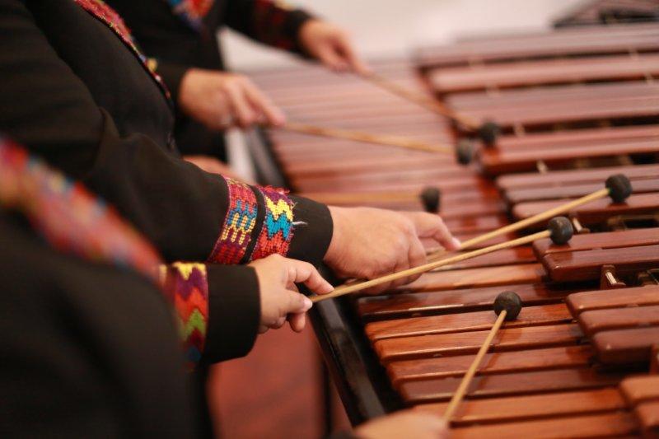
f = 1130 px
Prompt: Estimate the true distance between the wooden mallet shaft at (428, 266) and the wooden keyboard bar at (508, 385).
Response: 0.2 m

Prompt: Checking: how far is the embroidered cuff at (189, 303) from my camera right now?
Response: 1.2 m

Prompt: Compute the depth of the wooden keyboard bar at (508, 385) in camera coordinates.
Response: 1.2 m

